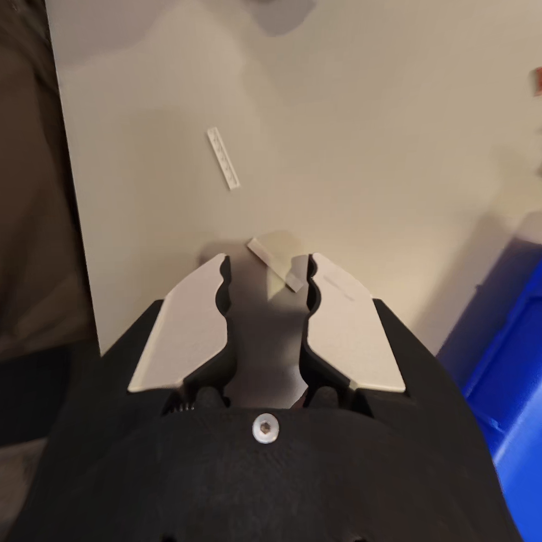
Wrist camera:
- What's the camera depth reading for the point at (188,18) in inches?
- about 7.1 in
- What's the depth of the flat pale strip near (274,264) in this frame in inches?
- about 6.4 in
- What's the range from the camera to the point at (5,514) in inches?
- about 40.2 in
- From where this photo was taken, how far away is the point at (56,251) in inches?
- about 6.4 in
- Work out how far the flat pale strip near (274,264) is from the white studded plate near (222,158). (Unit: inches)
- about 3.4 in
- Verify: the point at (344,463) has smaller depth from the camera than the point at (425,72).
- yes
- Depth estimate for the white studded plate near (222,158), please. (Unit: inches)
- about 6.7 in
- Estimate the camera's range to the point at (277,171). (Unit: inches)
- about 6.7 in
